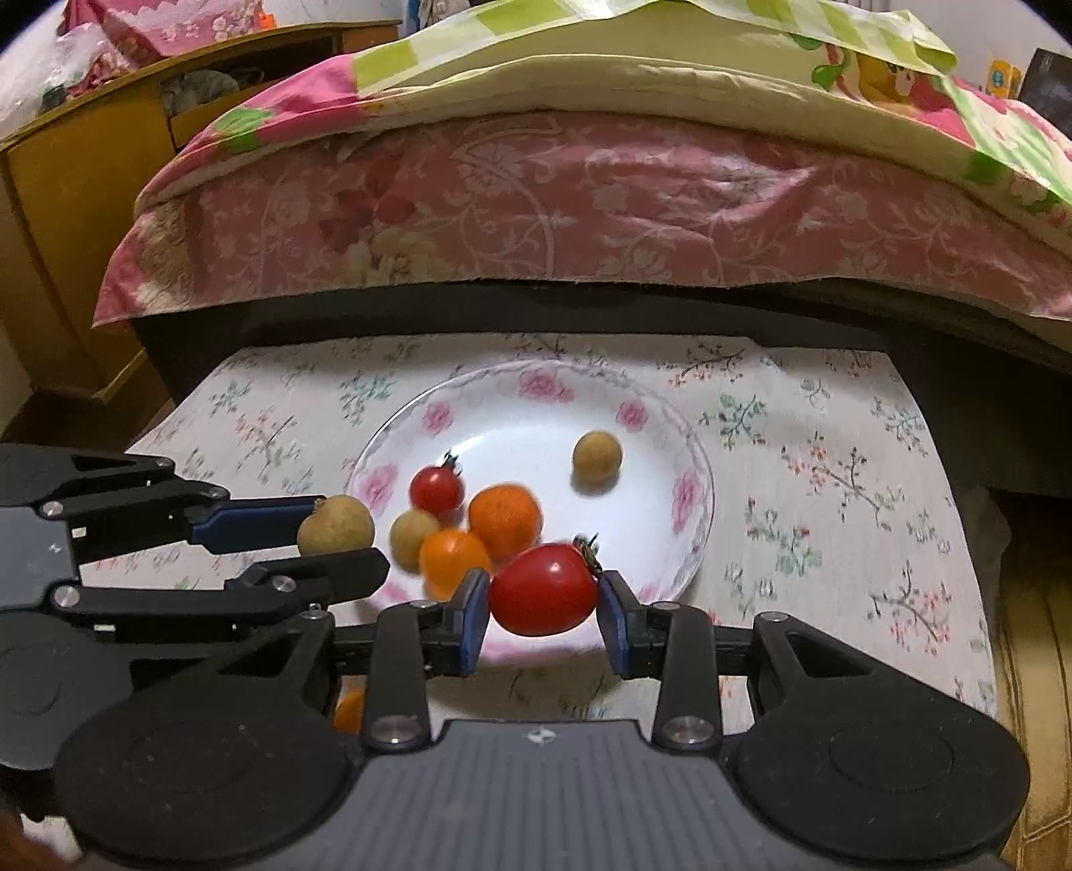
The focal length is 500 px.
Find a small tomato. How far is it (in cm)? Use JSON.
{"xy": [437, 486], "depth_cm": 24.1}
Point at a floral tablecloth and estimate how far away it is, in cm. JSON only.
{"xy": [839, 470], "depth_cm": 25.4}
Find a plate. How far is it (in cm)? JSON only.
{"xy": [536, 384], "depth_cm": 28.8}
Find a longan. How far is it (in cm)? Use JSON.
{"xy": [335, 524], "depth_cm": 15.6}
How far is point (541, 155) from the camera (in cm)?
26.6
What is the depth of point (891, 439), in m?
0.260
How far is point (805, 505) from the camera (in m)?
0.243
